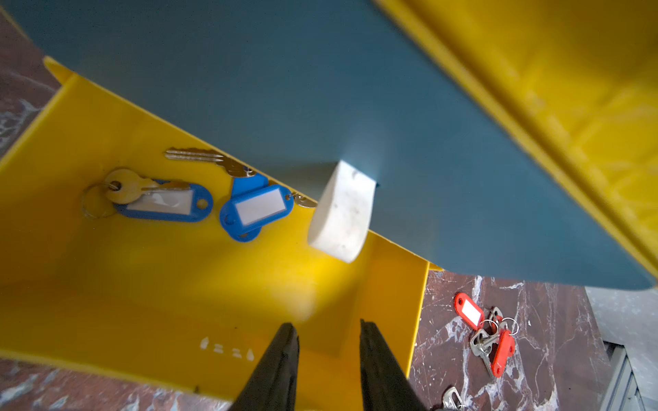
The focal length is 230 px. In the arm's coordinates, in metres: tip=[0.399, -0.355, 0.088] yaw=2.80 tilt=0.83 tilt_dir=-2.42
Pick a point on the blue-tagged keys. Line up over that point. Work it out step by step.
Blue-tagged keys: at (256, 210)
Going straight down, the gripper lands at: (279, 307)
Error right in the image ≈ -0.021 m
Error up in the image ≈ 0.058 m
Image right, in the arm's axes = (cos(yaw), sin(yaw)) = (cos(2.80), sin(2.80)) = (-0.942, 0.335)
Image up, in the arm's axes = (-sin(yaw), cos(yaw)) = (-0.335, -0.942)
Move = error right · image right + error up · image up = -0.021 · (-0.942, 0.335) + 0.058 · (-0.335, -0.942) = (0.000, -0.062) m
Goal = tip + move = (0.399, -0.355) + (0.000, -0.062) = (0.399, -0.417) m
Length of the move = √(0.000² + (-0.062)²) = 0.062 m
Lined up to begin with (within 0.02 m)? 0.062 ≥ 0.02, so no
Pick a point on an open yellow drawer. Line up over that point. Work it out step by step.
Open yellow drawer: at (143, 277)
Going straight down, the gripper lands at: (279, 307)
Error right in the image ≈ -0.077 m
Error up in the image ≈ 0.020 m
Image right, in the arm's axes = (cos(yaw), sin(yaw)) = (cos(2.80), sin(2.80)) = (-0.942, 0.335)
Image up, in the arm's axes = (-sin(yaw), cos(yaw)) = (-0.335, -0.942)
Move = error right · image right + error up · image up = -0.077 · (-0.942, 0.335) + 0.020 · (-0.335, -0.942) = (0.066, -0.045) m
Goal = tip + move = (0.399, -0.355) + (0.066, -0.045) = (0.465, -0.400) m
Length of the move = √(0.066² + (-0.045)²) = 0.080 m
Lined up to begin with (within 0.02 m)? 0.080 ≥ 0.02, so no
